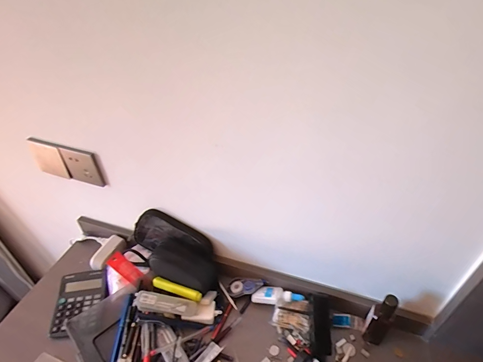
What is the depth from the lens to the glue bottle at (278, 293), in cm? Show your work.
Edge pixels: (253, 293), (305, 299)
True span across the line of sight ≈ 11.2 cm
Apparent span = √((305 - 253)² + (299 - 293)²) = 52 px
Focal length ≈ 310 px
Depth = focal length · true span / apparent span = 310 · 11.2 / 52 = 66.8 cm
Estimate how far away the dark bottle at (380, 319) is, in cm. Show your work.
Edge pixels: (390, 294), (369, 343)
True span across the line of sight ≈ 9.8 cm
Apparent span = √((390 - 369)² + (343 - 294)²) = 53 px
Depth = focal length · true span / apparent span = 310 · 9.8 / 53 = 57.3 cm
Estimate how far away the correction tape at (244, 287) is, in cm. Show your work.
Edge pixels: (228, 284), (266, 284)
True span across the line of sight ≈ 8.3 cm
Apparent span = 266 - 228 = 38 px
Depth = focal length · true span / apparent span = 310 · 8.3 / 38 = 67.7 cm
